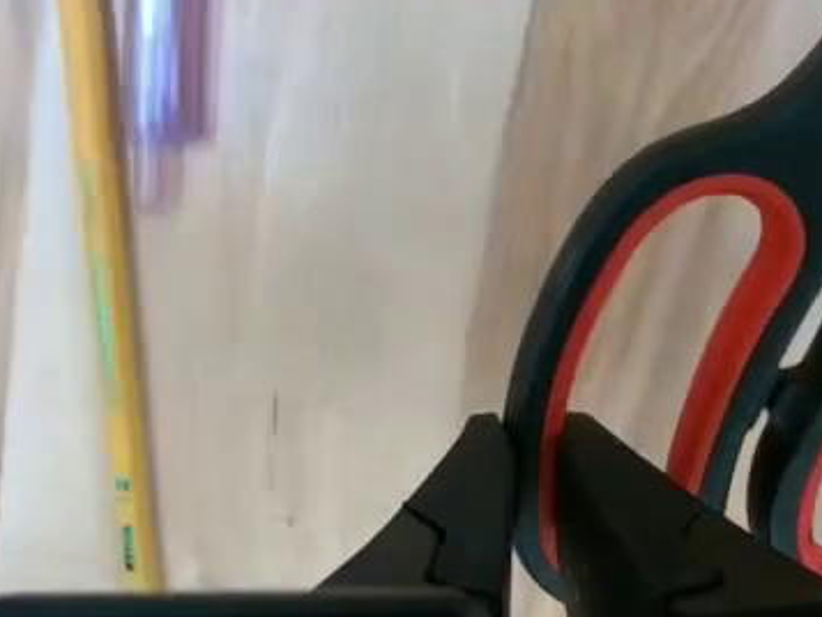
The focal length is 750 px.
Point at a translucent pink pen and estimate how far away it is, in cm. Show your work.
Position in the image: (155, 65)
Edge pixels: (127, 54), (207, 57)
Size in the image = sqrt((207 - 127)**2 + (57 - 54)**2) = 80 px
Actual size ~ 1.5 cm
Depth = focal length * actual size / size in the image = 750 * 1.5 / 80 = 14.1 cm
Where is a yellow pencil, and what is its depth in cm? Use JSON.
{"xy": [139, 537], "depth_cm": 16.1}
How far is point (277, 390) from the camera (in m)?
0.157
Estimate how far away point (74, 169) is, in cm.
14.3
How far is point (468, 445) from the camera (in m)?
0.093
